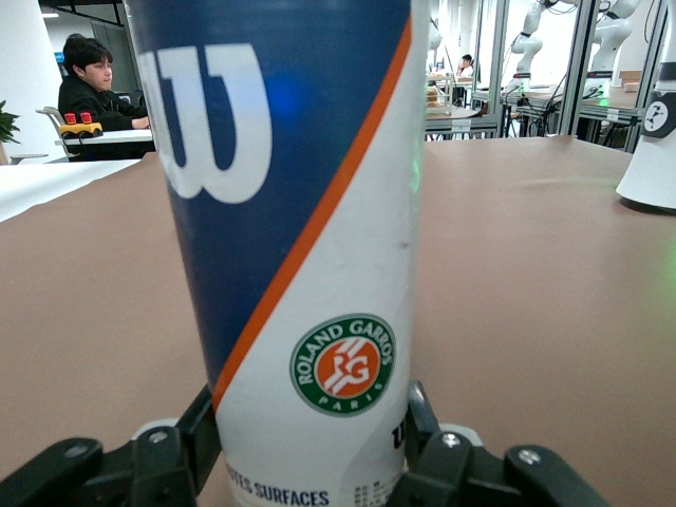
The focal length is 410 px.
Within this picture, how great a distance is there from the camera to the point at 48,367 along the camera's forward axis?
29.6 cm

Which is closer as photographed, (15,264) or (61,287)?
(61,287)

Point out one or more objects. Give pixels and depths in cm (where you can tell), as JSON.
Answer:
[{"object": "person", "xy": [90, 89]}, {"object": "brown table", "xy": [549, 286], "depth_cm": 37.2}]

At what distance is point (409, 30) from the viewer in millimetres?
79

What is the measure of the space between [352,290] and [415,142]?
0.036 metres

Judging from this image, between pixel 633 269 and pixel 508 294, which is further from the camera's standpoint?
pixel 633 269

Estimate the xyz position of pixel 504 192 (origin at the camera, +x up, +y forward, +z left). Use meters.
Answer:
(0.105, 0.655, -0.262)

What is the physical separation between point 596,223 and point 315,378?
20.93 inches

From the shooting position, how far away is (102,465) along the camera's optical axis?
107 mm

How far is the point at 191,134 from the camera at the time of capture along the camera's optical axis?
8.1 cm

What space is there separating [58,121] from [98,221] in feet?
4.736

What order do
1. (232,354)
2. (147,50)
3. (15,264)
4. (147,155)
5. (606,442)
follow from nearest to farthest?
(147,50)
(232,354)
(606,442)
(15,264)
(147,155)

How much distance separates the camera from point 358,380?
103mm

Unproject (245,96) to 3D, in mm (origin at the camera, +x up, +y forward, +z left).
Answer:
(29, 73, 17)

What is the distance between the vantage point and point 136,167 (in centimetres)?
99.8

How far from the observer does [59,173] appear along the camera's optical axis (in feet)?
3.300

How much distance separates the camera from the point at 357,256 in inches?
3.49

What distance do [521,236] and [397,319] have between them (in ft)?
1.414
